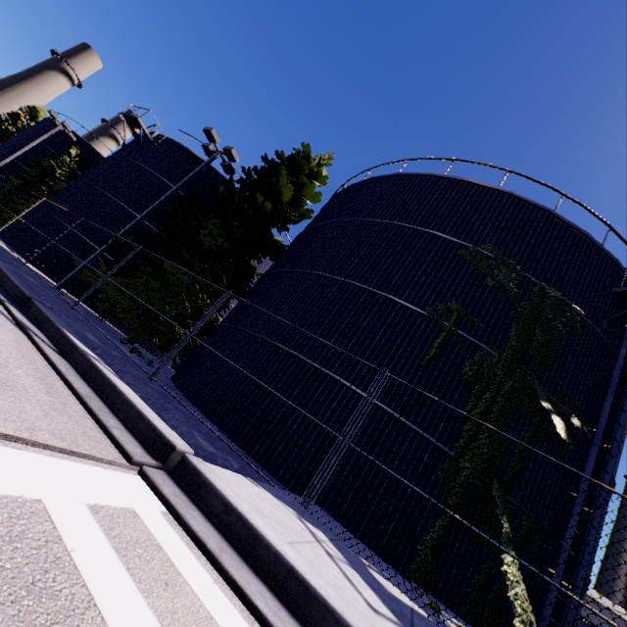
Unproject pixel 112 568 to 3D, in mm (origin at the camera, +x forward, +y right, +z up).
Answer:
(1568, -1007, -1277)

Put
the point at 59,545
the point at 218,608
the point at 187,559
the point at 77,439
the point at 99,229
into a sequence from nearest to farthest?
the point at 59,545 → the point at 218,608 → the point at 187,559 → the point at 77,439 → the point at 99,229

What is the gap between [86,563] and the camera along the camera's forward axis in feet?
4.87

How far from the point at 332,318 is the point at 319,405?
276 centimetres

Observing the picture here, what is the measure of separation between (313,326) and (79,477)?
26.3ft

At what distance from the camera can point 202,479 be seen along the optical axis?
301 centimetres

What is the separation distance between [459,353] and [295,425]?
5.00 m

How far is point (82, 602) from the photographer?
1.29m

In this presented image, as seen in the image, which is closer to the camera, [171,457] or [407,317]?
[171,457]

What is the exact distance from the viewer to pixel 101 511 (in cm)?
192

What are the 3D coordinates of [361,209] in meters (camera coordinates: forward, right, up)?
(13.16, 1.99, 4.38)

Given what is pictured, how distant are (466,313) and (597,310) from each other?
479 centimetres

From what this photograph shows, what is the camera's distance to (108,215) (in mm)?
19703

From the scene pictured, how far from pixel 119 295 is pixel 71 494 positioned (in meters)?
13.6

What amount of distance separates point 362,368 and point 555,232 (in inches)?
333

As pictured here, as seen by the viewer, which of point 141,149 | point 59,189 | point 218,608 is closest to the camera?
point 218,608

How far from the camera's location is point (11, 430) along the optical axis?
204 cm

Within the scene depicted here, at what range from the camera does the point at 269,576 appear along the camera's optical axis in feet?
8.06

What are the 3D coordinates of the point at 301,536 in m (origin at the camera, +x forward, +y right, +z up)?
(3.53, -0.14, -2.51)

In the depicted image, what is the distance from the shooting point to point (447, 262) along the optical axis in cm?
1024

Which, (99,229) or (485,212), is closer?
(485,212)

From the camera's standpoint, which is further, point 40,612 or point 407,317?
point 407,317

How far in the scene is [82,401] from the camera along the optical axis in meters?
3.38
